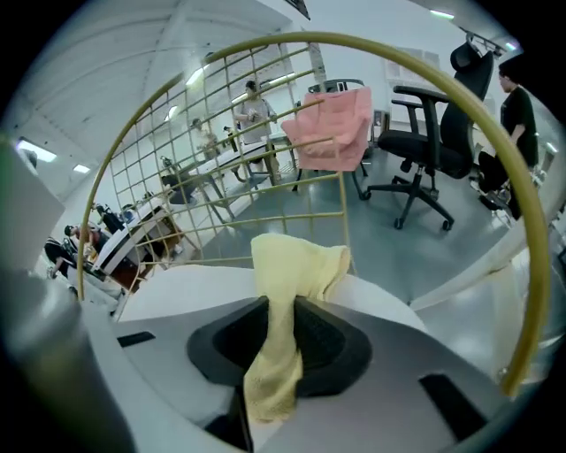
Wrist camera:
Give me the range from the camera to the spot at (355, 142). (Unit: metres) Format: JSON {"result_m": 0.687}
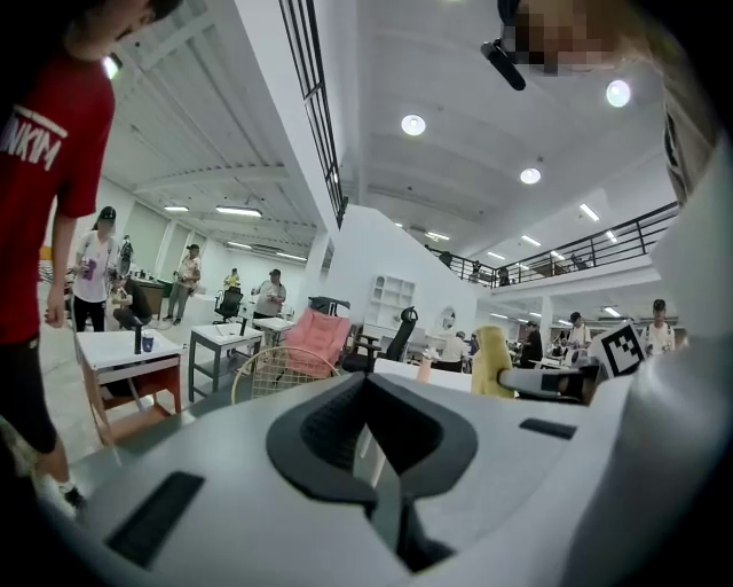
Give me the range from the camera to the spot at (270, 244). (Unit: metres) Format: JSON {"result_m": 5.081}
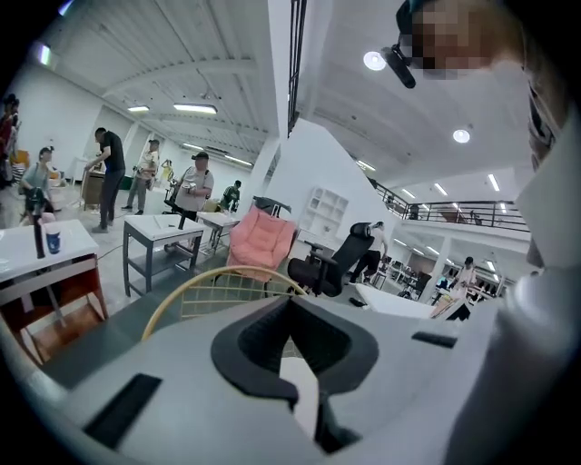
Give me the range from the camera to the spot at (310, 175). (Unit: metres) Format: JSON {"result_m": 3.390}
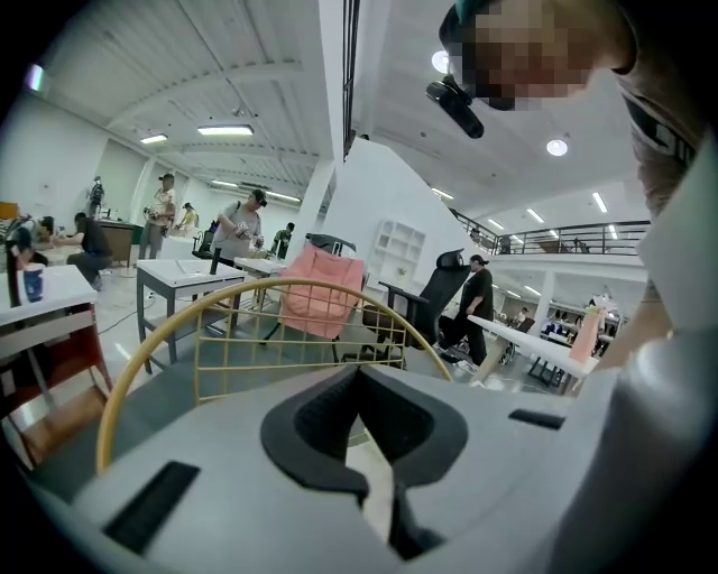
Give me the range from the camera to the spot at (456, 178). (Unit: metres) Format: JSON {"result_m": 6.056}
